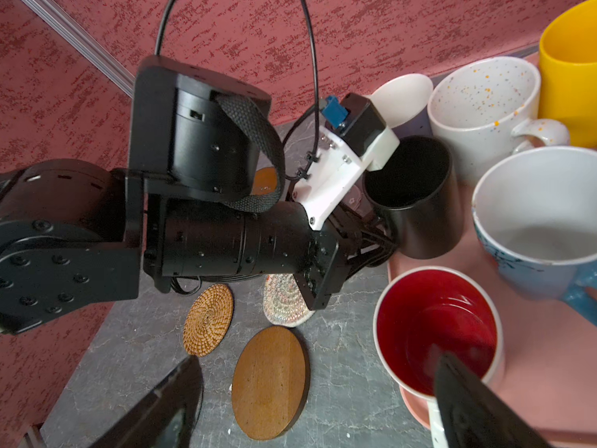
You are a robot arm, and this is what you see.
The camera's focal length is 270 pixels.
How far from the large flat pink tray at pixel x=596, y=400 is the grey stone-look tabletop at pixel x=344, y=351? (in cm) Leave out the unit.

19.6

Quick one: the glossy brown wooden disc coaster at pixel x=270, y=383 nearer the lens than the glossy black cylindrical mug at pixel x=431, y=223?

Nope

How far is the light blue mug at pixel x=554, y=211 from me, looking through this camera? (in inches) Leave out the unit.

7.7

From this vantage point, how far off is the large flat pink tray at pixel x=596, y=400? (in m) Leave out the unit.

0.173

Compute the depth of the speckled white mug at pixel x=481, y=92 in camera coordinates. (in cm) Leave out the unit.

27.2

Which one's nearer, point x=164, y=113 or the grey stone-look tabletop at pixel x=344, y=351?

point x=164, y=113

